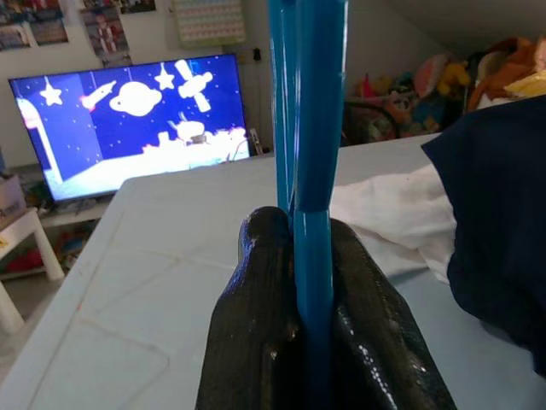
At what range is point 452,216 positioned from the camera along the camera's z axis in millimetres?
291

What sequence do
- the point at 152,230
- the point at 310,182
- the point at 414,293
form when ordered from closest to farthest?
the point at 310,182 → the point at 414,293 → the point at 152,230

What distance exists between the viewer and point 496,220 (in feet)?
0.690

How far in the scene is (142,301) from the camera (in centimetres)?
30.6

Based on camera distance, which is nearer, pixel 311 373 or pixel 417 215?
pixel 311 373

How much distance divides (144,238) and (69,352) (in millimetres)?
182

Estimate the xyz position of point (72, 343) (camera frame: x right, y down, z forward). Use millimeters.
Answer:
(-158, 107, 266)

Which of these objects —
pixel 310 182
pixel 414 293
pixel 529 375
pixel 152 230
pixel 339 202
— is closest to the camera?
pixel 310 182

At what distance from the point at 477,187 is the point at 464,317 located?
0.092 meters

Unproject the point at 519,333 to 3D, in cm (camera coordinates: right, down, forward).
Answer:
(15.3, 8.1, 22.0)

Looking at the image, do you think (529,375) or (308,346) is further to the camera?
(529,375)

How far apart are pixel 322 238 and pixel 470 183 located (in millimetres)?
201

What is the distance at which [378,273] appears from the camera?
0.069 m

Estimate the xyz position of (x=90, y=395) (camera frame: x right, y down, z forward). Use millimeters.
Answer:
(-118, 121, 219)

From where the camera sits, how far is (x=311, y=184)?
2.37 inches

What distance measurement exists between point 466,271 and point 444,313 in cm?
3.4

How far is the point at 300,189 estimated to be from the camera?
61 millimetres

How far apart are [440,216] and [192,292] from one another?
8.90 inches

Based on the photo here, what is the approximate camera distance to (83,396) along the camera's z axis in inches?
8.62

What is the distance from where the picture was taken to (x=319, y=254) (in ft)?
0.203

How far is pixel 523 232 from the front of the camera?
19.2cm

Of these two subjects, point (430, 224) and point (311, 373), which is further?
point (430, 224)

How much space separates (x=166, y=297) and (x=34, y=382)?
0.346 ft
